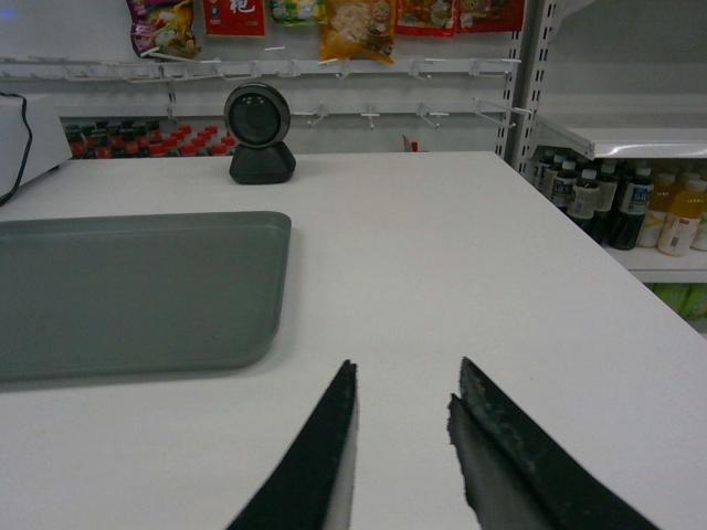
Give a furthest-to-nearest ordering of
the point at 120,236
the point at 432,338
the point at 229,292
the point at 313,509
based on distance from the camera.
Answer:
the point at 120,236 > the point at 229,292 > the point at 432,338 > the point at 313,509

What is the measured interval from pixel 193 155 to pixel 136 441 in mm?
822

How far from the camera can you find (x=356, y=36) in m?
1.055

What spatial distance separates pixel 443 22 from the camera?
1064 millimetres

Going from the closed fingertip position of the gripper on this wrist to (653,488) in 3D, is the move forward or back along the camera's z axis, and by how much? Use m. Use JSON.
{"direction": "forward", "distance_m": 0.132}

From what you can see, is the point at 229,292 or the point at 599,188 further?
the point at 599,188

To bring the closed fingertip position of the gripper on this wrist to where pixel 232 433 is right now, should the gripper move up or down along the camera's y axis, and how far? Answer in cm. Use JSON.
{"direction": "down", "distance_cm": 7.2}

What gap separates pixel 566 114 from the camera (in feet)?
3.897

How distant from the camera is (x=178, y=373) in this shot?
0.306 meters

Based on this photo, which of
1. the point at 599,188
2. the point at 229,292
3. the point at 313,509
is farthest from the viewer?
the point at 599,188

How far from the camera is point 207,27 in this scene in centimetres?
105.5

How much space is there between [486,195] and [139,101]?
3.270ft

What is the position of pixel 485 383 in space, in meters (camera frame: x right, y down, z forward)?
(0.025, 0.022, 0.091)

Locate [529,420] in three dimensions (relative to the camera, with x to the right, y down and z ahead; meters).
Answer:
(0.030, 0.026, 0.078)

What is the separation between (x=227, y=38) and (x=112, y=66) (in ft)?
0.992

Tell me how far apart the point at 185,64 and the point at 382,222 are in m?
0.873

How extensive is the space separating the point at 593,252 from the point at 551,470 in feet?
1.497

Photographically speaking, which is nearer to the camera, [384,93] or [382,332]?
[382,332]

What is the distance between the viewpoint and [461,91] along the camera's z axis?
117.3 cm

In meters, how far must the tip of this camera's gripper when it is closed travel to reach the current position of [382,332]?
0.246

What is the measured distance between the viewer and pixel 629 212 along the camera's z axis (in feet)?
3.580

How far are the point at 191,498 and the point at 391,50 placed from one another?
1.079 metres

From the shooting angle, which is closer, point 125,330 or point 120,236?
point 125,330

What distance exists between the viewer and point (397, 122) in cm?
120.6

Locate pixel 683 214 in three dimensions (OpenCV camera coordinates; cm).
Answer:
(77.5, -14.3, 106.0)

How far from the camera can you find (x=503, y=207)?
57.9 cm

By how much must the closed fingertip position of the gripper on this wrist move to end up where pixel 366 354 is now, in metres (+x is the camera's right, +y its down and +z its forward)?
(-0.006, 0.036, 0.222)
